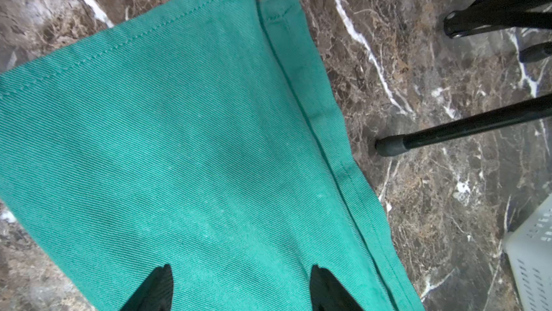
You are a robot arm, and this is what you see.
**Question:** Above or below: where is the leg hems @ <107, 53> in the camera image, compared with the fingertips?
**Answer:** above

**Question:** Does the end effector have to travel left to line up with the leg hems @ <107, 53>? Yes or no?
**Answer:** yes

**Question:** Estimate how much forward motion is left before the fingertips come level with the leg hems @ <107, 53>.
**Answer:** around 10.2cm

